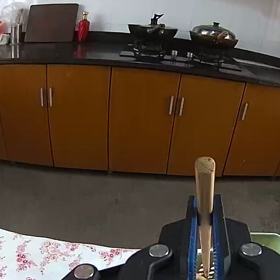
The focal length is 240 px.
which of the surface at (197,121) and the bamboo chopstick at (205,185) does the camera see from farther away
surface at (197,121)
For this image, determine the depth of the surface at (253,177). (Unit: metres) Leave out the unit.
1.64
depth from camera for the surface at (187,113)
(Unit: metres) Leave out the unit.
1.34
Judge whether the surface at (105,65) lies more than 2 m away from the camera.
No
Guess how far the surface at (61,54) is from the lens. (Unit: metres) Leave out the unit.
1.29
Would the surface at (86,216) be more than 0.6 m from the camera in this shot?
Yes
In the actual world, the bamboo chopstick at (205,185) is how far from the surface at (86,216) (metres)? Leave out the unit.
1.28
